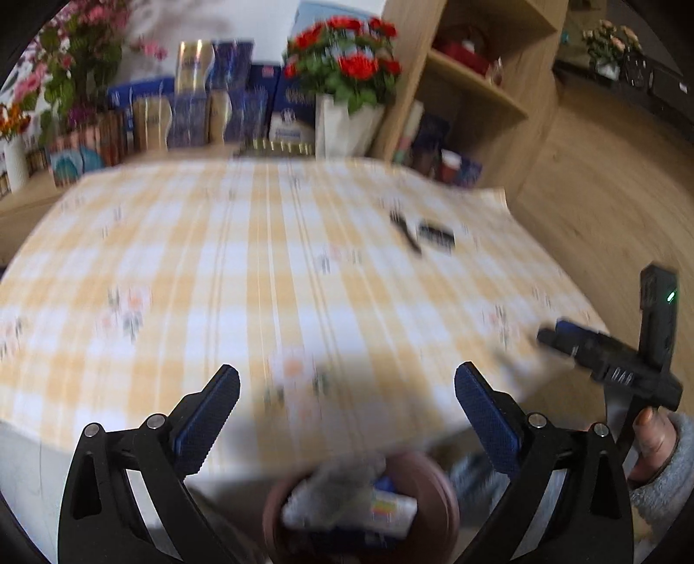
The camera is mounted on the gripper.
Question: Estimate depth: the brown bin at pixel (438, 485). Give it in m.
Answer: The brown bin at pixel (438, 485) sits about 0.286 m away.

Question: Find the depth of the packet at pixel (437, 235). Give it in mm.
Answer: The depth is 407 mm.

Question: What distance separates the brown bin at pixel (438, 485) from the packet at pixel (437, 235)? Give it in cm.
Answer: My estimate is 38.5 cm.

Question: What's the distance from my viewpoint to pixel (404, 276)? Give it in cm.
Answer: Roughly 33.4 cm from the viewpoint.

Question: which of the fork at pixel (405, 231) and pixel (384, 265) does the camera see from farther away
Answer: The fork at pixel (405, 231) is further away.

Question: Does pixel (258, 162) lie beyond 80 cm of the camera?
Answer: nope

